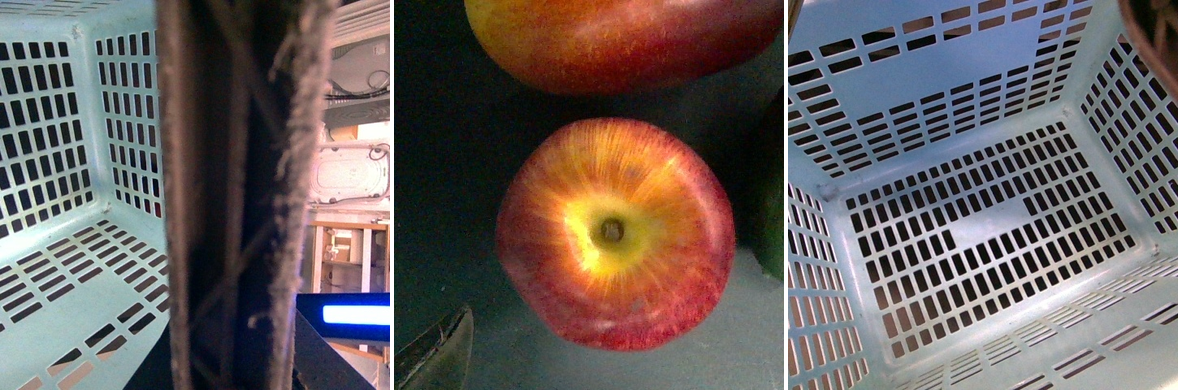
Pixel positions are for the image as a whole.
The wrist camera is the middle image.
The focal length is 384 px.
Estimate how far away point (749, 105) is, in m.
0.174
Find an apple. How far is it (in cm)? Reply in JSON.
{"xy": [616, 231], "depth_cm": 10.9}
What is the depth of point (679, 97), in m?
0.175
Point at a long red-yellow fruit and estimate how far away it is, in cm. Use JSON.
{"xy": [626, 40], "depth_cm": 10.9}
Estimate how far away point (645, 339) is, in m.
0.110
